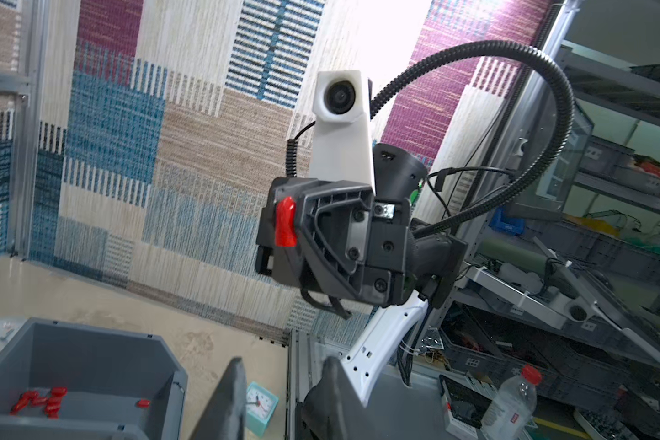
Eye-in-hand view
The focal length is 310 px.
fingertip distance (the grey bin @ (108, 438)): 0.397 m
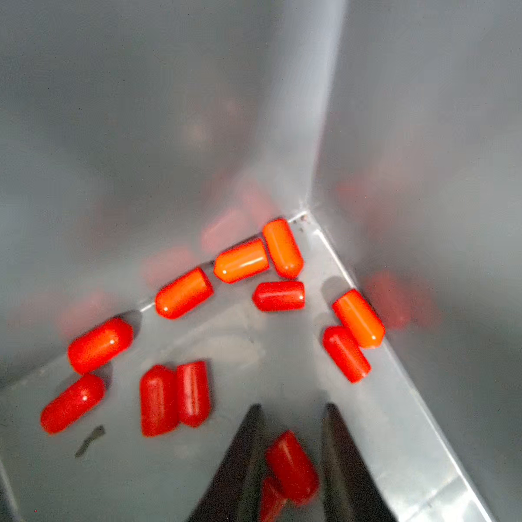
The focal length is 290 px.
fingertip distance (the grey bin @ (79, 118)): 0.093 m
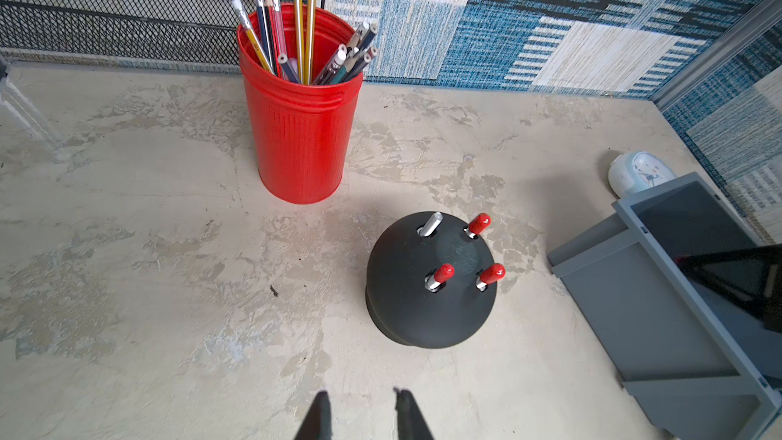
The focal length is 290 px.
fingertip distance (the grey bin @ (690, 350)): 0.357 m
